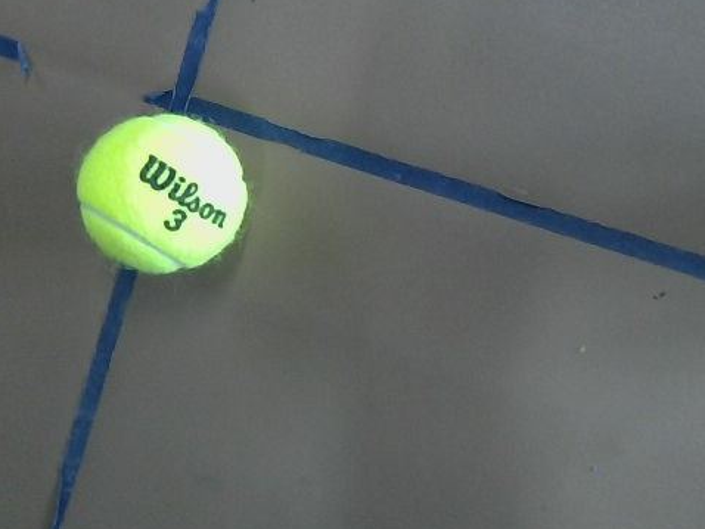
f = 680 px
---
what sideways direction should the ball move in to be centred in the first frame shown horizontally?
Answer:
right
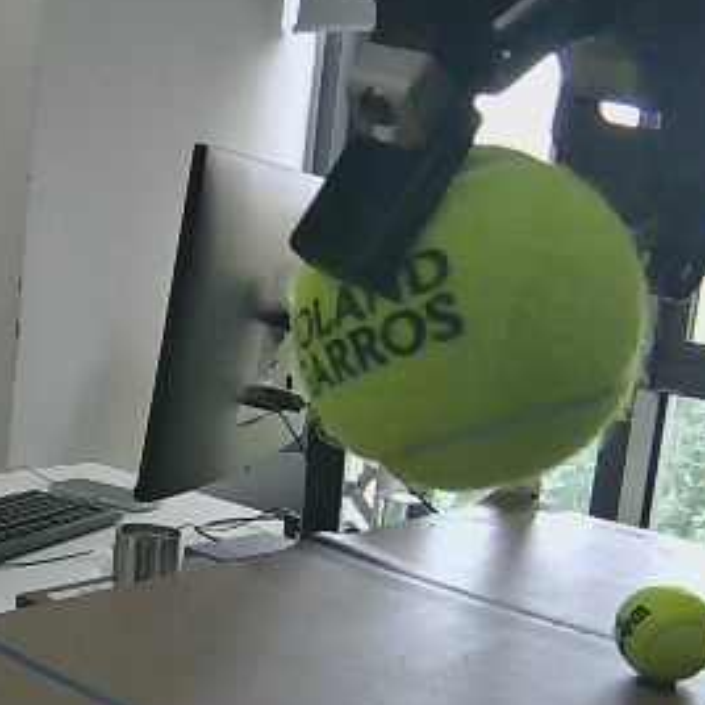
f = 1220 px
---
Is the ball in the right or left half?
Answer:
right
